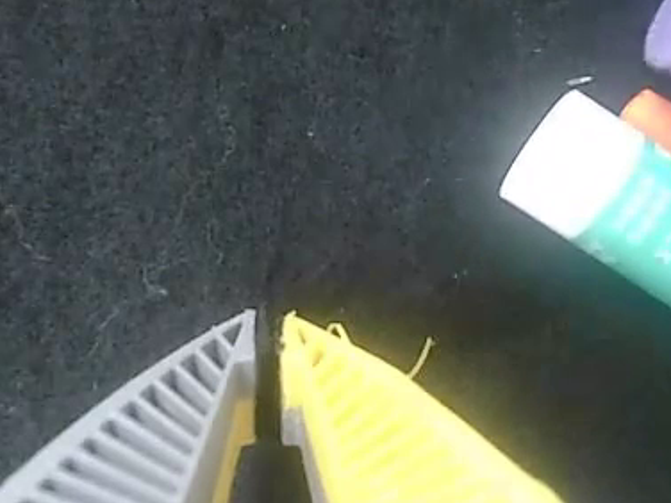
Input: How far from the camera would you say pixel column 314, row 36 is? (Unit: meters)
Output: Estimated at 0.146 meters.
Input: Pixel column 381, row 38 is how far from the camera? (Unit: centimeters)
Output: 14.5 centimeters from the camera.
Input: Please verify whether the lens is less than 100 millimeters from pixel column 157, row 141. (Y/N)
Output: N
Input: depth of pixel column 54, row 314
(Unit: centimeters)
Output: Close to 15.3 centimeters.
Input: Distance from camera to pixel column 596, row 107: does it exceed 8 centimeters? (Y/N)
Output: Y
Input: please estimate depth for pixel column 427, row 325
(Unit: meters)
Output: Roughly 0.148 meters from the viewpoint.
